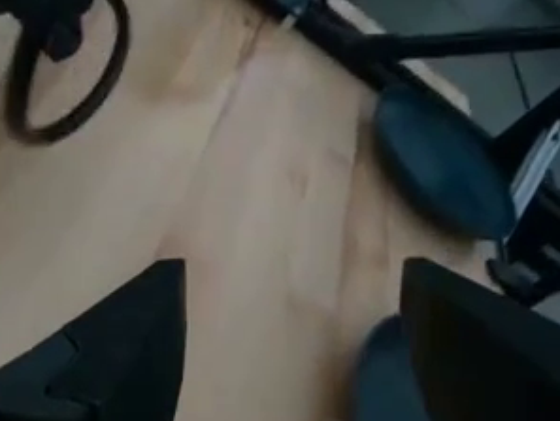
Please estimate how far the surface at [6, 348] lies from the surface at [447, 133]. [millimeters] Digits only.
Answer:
568
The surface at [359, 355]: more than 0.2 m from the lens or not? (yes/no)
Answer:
Yes
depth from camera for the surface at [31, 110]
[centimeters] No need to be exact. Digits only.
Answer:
37
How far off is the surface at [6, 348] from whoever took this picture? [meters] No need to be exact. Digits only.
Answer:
0.28
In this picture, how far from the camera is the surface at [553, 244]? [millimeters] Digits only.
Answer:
812
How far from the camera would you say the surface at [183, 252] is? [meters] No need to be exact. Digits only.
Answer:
0.38
